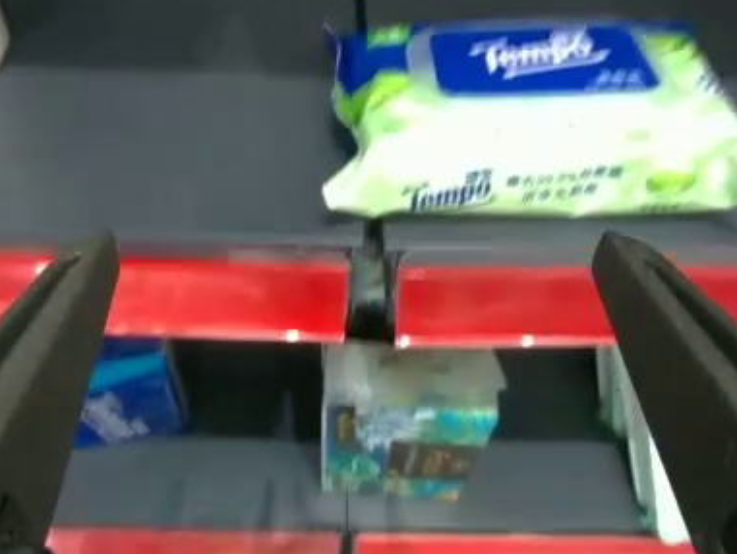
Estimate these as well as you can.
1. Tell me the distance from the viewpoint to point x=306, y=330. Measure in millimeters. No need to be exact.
296 millimeters.
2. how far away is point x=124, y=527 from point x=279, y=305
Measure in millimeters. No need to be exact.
441 millimeters.
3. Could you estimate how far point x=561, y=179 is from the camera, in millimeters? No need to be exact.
291 millimeters.
